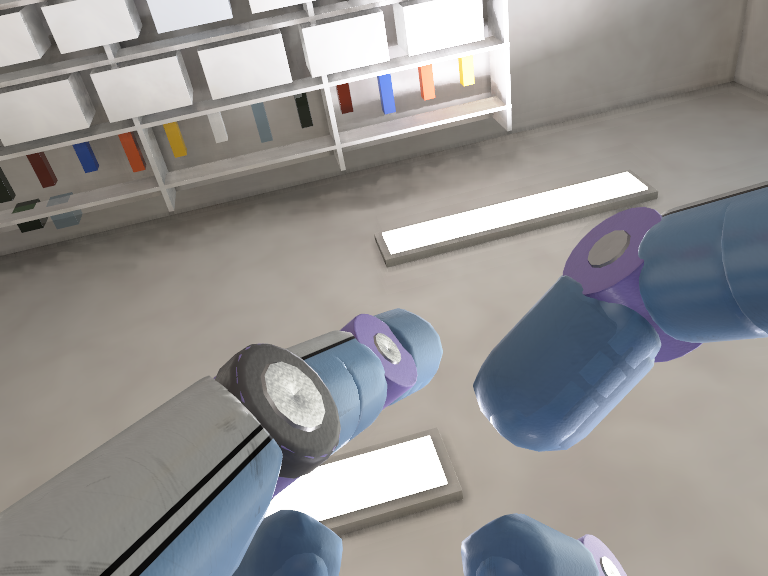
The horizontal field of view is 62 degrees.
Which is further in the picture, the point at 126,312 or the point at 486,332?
the point at 126,312

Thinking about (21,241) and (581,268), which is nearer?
(581,268)

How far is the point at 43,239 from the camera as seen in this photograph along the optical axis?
166.72 inches

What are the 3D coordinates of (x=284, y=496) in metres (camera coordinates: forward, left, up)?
(2.277, 0.354, -0.742)

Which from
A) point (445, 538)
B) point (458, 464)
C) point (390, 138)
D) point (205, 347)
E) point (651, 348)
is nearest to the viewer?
point (651, 348)

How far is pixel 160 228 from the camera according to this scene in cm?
420.5

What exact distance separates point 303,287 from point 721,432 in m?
2.055

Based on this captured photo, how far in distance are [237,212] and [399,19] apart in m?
1.597

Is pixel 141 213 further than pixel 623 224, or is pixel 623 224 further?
pixel 141 213

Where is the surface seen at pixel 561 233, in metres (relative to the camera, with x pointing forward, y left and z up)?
(3.462, -0.961, 0.295)

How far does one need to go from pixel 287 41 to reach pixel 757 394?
2.944m

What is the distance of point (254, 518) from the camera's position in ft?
0.270

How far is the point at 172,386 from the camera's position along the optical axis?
2936 millimetres

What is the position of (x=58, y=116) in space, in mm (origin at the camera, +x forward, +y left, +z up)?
(3316, 1688, 889)

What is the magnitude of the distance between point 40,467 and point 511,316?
213.4 centimetres

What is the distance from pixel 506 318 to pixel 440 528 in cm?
111.8

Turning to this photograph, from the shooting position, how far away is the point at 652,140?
13.666 feet

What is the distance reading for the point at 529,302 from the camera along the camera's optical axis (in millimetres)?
3037

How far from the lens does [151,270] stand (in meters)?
3.793

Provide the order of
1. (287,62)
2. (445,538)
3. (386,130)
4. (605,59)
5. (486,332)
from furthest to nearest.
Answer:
1. (605,59)
2. (386,130)
3. (287,62)
4. (486,332)
5. (445,538)

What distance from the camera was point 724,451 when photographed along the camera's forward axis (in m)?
2.231

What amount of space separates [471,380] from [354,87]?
2081mm

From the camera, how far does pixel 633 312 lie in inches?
4.10
